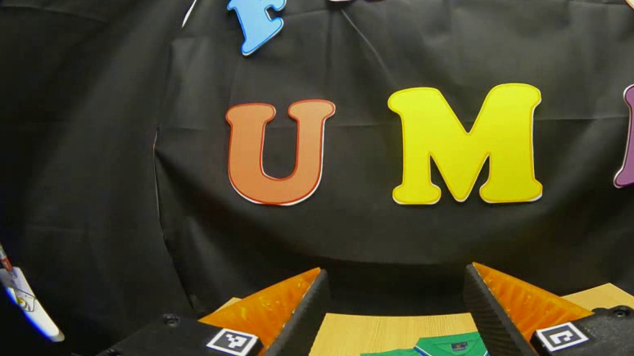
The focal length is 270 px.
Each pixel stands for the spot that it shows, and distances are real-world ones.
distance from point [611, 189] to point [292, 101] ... 846 mm
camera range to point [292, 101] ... 620 mm
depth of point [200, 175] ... 665 mm
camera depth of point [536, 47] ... 377 mm
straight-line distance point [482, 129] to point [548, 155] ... 175 mm
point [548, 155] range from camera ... 403 mm
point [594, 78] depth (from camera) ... 310 mm
